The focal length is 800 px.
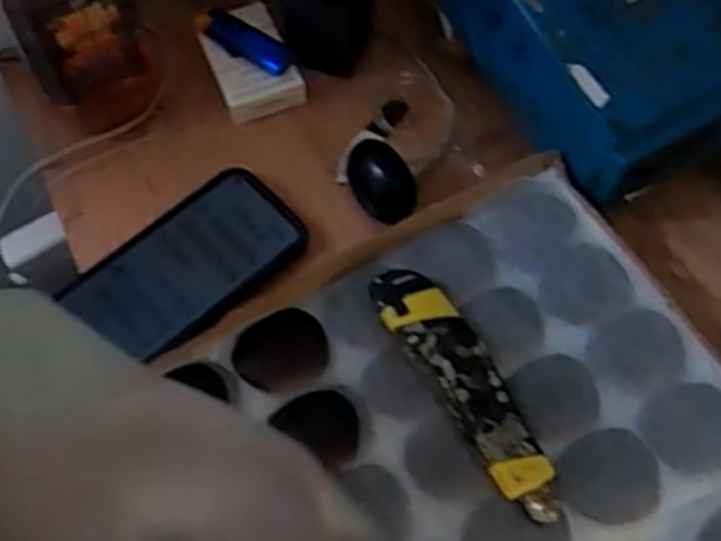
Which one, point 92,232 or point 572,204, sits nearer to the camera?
point 572,204

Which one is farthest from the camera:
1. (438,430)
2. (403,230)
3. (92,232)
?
(92,232)

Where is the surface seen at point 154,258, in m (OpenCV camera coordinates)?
(-0.136, -0.008, 0.530)

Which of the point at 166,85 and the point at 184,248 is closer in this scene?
the point at 184,248

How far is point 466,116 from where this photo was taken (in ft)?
1.931

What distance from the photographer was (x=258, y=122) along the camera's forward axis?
593mm

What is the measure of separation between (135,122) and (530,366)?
1.085 feet

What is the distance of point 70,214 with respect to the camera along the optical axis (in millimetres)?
565

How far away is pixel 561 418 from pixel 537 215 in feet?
0.429

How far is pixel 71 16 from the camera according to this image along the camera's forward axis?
490 millimetres

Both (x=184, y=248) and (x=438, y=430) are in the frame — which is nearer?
(x=438, y=430)

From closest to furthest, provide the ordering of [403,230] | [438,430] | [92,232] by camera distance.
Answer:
1. [438,430]
2. [403,230]
3. [92,232]

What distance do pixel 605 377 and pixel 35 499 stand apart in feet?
1.130

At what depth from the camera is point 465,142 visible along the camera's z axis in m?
0.578

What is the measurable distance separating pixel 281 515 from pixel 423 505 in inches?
9.46

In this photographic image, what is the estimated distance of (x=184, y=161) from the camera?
58.7cm

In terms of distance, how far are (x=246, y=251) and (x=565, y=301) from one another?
20.7cm

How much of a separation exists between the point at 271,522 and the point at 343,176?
37.9cm

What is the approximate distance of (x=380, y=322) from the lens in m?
0.477

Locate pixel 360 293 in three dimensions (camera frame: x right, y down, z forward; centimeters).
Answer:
(0.0, 1.4, 48.7)

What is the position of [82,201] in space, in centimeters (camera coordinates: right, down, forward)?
(-19.6, -4.9, 56.8)

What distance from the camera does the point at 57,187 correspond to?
0.572 m

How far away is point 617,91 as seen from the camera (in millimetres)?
467
